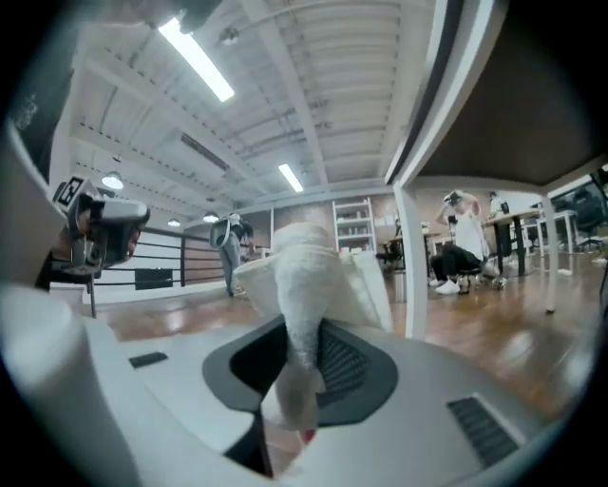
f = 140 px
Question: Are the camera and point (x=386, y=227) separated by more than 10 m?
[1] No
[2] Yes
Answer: 1

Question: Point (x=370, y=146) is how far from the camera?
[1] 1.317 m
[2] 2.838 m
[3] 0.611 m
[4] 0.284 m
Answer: 2

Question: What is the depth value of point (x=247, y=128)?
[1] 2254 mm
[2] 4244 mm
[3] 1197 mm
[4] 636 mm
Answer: 1

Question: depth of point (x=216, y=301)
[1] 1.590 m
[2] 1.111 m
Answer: 1

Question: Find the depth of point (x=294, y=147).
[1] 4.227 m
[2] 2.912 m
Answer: 2

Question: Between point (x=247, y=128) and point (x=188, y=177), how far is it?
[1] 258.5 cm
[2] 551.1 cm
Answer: 1

